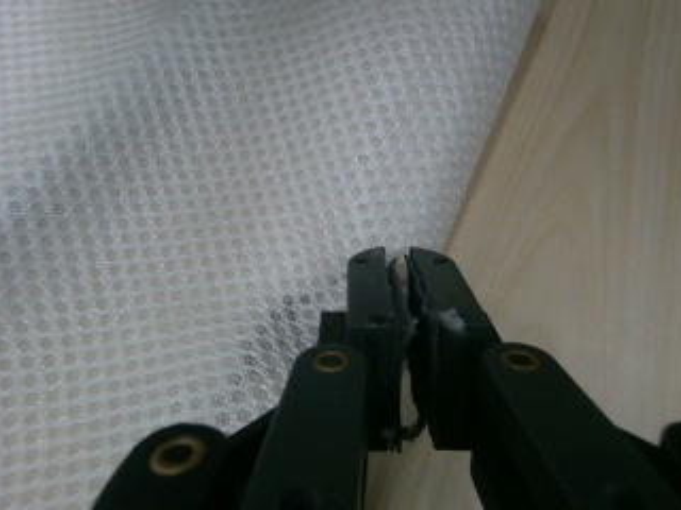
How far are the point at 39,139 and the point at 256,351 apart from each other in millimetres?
87

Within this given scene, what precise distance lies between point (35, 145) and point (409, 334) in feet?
0.385

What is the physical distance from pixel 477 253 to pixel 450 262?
3.5 cm

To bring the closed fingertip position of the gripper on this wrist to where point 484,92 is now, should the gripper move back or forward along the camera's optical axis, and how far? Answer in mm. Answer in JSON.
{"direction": "forward", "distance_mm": 26}

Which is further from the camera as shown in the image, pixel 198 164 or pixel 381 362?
pixel 198 164

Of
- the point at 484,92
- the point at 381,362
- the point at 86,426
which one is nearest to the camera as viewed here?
the point at 381,362

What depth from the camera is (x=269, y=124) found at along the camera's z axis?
0.139m

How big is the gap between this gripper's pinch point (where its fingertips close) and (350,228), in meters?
0.019

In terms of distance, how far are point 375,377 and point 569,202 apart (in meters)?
0.088

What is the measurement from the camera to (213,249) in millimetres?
125

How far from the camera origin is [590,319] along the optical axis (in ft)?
0.384

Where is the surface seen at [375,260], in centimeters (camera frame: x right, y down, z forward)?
(0.7, 0.1, 9.5)

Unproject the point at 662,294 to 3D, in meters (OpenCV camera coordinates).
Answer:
(0.086, 0.011, 0.119)

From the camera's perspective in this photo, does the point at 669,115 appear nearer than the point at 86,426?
No

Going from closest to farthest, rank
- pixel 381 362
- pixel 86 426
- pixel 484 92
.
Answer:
pixel 381 362
pixel 86 426
pixel 484 92

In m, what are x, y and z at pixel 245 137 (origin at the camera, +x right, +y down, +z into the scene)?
(-0.028, -0.035, 0.138)

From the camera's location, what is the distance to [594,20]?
0.156 metres

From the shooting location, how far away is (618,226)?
12.6 centimetres

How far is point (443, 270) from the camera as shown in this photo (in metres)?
0.088

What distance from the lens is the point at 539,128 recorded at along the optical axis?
13.7 cm

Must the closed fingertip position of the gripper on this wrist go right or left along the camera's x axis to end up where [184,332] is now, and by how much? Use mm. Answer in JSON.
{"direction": "left", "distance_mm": 54}

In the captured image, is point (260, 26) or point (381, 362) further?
point (260, 26)

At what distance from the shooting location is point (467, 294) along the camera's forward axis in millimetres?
80

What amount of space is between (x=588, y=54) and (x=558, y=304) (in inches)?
3.52

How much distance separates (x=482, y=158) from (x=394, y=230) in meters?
0.045

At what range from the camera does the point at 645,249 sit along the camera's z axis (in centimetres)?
12.4

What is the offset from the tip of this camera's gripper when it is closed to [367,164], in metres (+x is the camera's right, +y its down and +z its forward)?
(-0.007, -0.033, 0.018)
